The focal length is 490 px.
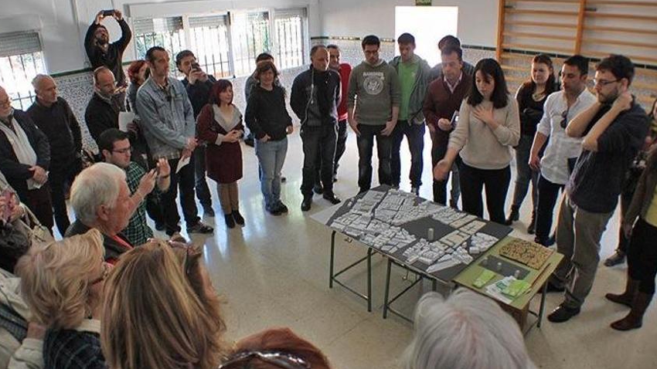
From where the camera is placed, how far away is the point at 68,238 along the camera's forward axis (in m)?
1.71

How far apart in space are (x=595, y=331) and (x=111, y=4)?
5.44 meters

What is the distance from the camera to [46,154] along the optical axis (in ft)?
11.7

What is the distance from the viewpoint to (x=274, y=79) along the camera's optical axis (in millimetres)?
4134

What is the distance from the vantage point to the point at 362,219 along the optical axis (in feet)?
10.3

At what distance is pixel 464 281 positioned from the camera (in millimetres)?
2550

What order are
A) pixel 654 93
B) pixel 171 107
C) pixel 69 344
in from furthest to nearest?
pixel 654 93 → pixel 171 107 → pixel 69 344

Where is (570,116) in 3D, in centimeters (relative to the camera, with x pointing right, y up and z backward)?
(157, 44, -316)

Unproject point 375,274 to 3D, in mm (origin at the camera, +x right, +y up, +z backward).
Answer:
(343, -660, -3572)

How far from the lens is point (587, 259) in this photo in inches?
110

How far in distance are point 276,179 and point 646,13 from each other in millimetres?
3757

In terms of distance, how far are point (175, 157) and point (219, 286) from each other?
1.14 metres

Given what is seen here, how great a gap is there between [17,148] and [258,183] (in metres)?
2.38

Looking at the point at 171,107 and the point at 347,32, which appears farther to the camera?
the point at 347,32

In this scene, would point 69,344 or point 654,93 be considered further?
point 654,93

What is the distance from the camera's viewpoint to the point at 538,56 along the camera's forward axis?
376cm

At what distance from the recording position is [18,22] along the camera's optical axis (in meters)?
4.66

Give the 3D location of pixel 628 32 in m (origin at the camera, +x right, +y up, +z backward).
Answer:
(2.87, 1.45, -4.66)

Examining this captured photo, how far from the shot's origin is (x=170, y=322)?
1.18 m

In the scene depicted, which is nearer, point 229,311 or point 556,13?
point 229,311

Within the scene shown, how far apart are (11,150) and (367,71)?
280 centimetres

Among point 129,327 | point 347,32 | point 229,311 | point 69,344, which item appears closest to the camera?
point 129,327

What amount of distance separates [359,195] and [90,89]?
361 centimetres
